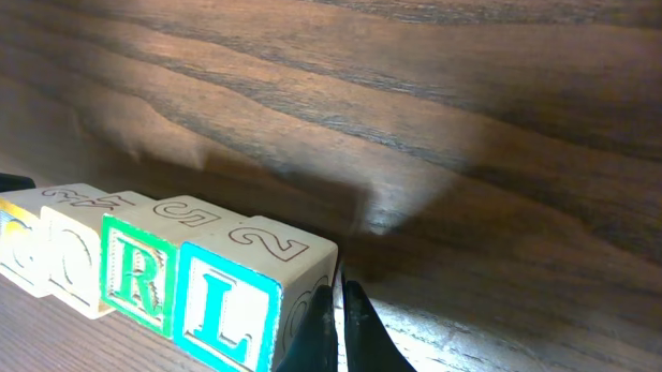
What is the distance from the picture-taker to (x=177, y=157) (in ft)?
0.406

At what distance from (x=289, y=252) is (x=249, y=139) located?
1.61 inches

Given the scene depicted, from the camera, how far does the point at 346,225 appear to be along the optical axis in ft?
0.334

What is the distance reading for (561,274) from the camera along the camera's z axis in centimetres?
8.2

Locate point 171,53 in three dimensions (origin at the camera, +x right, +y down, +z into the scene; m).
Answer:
(-0.055, -0.046, 0.119)

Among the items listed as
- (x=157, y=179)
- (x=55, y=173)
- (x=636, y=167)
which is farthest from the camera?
(x=55, y=173)

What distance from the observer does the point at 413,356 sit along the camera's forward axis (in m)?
0.099

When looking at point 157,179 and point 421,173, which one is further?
point 157,179

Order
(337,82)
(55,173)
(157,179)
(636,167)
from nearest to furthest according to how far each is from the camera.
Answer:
1. (636,167)
2. (337,82)
3. (157,179)
4. (55,173)

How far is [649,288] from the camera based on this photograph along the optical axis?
7.6cm

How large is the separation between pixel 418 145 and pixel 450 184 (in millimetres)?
13

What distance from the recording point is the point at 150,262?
9.1cm

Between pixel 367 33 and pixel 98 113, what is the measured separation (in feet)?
0.370

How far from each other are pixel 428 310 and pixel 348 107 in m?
0.060

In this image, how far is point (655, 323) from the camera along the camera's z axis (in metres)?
0.077

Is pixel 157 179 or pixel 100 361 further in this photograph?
pixel 100 361

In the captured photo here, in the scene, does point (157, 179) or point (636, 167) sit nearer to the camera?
point (636, 167)

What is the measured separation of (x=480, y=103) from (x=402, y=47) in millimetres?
24

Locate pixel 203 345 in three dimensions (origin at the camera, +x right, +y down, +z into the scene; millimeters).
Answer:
(-32, 40, 87)

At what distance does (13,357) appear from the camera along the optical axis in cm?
19.2

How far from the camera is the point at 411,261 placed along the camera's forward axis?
3.77 inches

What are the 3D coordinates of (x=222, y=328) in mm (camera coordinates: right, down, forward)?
(-26, 35, 84)

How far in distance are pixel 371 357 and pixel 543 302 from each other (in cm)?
5.1
